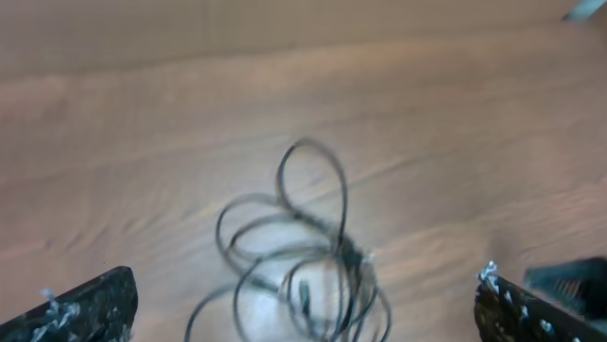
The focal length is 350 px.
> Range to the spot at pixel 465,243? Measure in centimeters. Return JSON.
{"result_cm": 53.2}
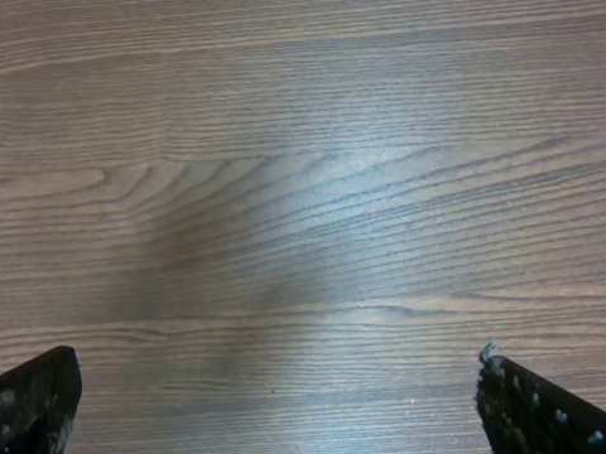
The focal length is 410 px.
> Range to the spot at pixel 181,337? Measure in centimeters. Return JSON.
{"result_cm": 32.5}
